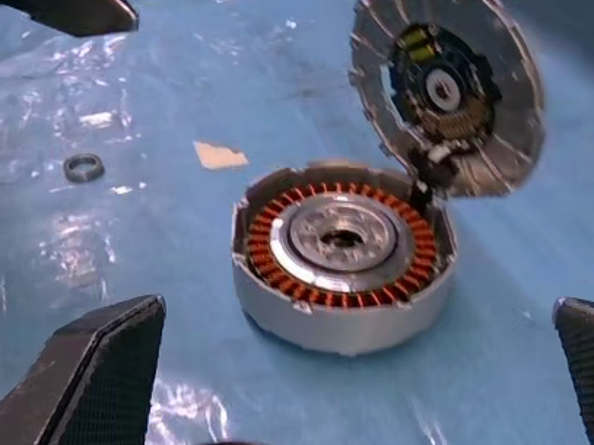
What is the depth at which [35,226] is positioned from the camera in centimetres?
28.2

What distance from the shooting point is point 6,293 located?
250mm

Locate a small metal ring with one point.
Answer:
(83,168)

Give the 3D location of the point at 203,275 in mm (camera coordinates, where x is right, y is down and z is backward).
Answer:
(-42, 24, -260)

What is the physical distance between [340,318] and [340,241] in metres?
0.04

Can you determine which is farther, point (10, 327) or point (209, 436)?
point (10, 327)

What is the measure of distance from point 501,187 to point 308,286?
78mm

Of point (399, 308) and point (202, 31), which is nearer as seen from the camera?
point (399, 308)

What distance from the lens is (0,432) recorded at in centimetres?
6.3

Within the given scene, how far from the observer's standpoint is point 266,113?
0.36 m

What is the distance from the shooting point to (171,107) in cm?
36.6

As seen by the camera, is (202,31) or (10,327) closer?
(10,327)

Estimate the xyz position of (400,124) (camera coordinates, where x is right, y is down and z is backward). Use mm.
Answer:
(42, -39, -234)

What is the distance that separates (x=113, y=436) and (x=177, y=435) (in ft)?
0.44

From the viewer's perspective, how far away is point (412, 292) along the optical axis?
213 millimetres

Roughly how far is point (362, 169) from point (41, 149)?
0.19m

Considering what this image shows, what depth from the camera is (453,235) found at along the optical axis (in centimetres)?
22.9

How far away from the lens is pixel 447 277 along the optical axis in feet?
0.71
